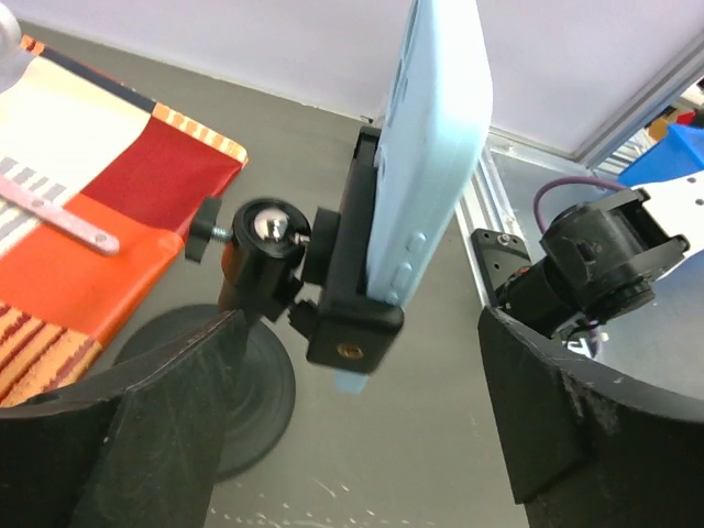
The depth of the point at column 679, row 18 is 52.1 centimeters.
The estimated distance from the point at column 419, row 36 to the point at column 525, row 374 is 8.6 centimeters.
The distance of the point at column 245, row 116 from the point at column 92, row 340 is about 26.6 centimeters.
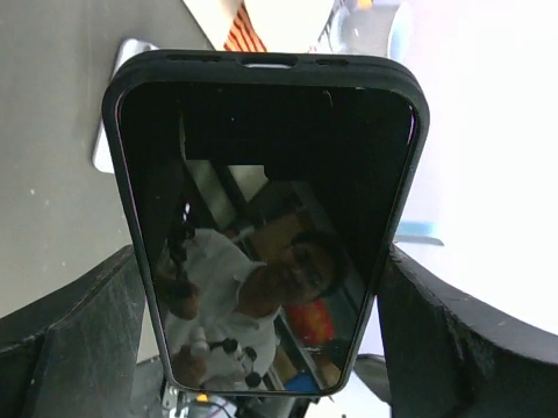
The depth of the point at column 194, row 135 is 10.6 centimeters.
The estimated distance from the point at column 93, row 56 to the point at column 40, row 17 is 4.9 centimeters.
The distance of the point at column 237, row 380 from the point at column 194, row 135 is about 11.6 centimeters.
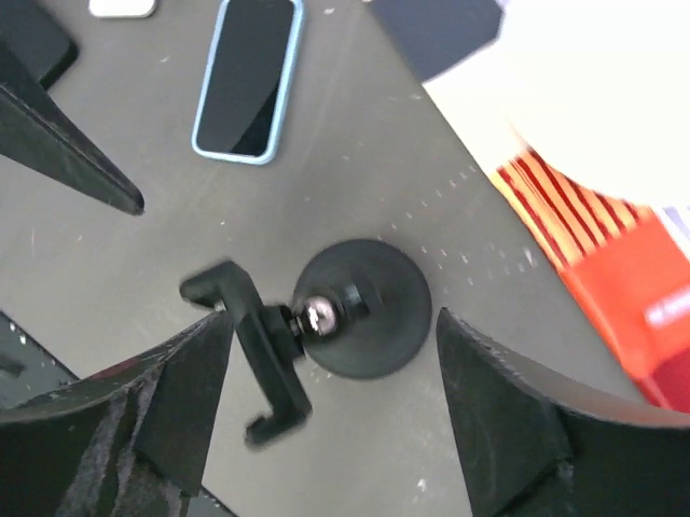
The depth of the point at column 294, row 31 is 36.5 centimeters.
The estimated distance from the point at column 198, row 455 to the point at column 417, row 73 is 33.5 centimeters.
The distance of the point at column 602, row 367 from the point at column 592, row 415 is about 30.1 centimeters.
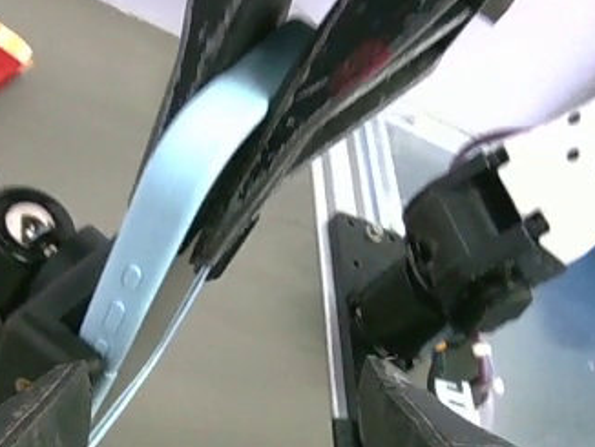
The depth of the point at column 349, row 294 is 51.1 centimeters.
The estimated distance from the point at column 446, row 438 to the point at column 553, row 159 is 32.5 centimeters.
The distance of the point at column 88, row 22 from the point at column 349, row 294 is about 28.6 centimeters.
